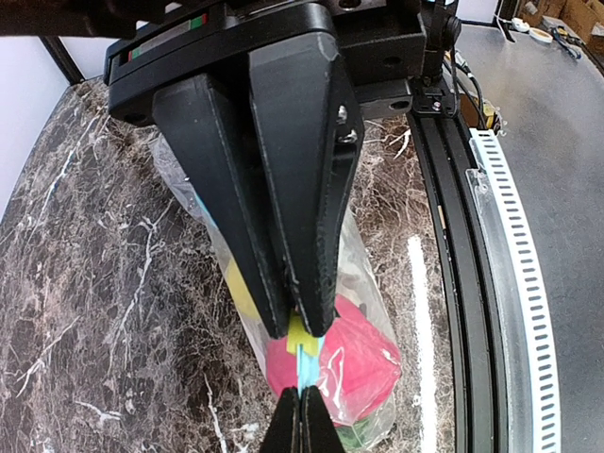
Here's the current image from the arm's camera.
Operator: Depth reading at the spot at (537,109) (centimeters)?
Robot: 39.7cm.
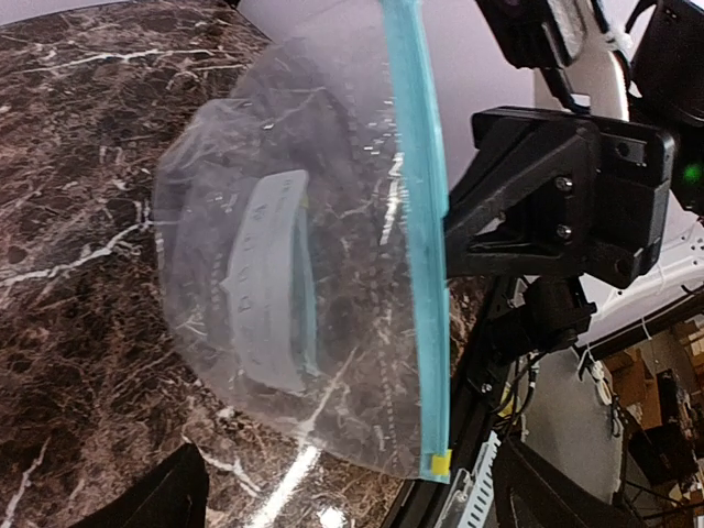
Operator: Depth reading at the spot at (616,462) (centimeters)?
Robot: 56.0cm.
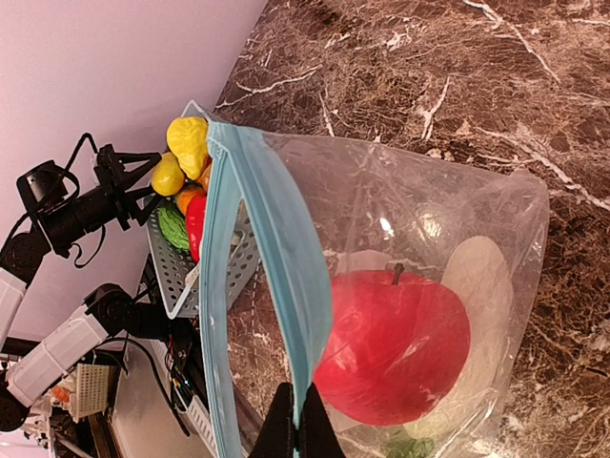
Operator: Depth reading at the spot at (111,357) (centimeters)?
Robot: 67.7cm.
